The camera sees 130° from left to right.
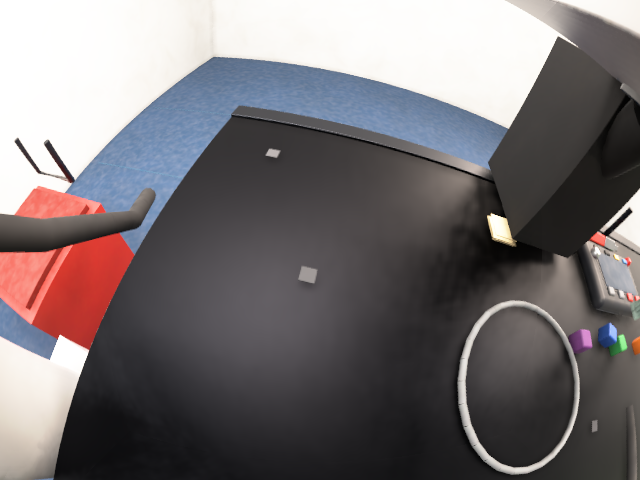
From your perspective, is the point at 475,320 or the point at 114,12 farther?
the point at 114,12

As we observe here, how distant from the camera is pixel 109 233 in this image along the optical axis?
0.52 meters

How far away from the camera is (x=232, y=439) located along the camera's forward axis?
0.27m

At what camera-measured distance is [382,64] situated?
272.5 cm

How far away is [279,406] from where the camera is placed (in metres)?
0.30

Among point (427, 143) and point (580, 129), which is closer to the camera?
point (580, 129)

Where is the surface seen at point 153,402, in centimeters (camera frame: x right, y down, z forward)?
(-21.1, 20.6, 27.4)

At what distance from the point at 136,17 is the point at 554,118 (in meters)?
2.73

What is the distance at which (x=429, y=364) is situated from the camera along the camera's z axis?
1.159 feet

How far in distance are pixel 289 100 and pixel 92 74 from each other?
1.71 meters

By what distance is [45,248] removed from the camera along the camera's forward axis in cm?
29.3

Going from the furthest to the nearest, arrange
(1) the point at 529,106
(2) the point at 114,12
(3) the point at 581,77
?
(2) the point at 114,12, (1) the point at 529,106, (3) the point at 581,77

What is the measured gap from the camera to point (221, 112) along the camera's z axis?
2.11m

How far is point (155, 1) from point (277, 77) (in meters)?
1.51

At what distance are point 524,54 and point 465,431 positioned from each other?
11.852ft

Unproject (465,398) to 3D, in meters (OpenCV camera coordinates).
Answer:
(0.203, 0.222, 0.316)

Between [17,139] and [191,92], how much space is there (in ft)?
6.42

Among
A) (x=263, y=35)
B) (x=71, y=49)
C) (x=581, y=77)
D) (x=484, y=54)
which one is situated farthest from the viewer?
(x=263, y=35)

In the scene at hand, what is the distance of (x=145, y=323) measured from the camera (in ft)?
1.08

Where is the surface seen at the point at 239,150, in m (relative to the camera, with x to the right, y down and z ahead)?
(-0.168, -0.187, 0.555)

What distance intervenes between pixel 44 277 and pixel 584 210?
1.56m

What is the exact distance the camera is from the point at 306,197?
1.643 ft

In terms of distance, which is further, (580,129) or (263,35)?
(263,35)
